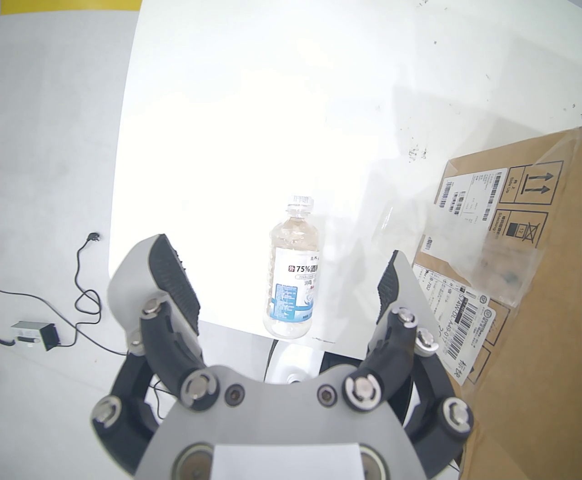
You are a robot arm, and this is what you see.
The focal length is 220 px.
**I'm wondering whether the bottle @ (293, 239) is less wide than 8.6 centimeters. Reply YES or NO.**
YES.

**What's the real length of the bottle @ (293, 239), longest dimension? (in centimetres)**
About 17.8 centimeters.

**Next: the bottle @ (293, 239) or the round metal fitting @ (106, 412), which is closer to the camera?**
The round metal fitting.

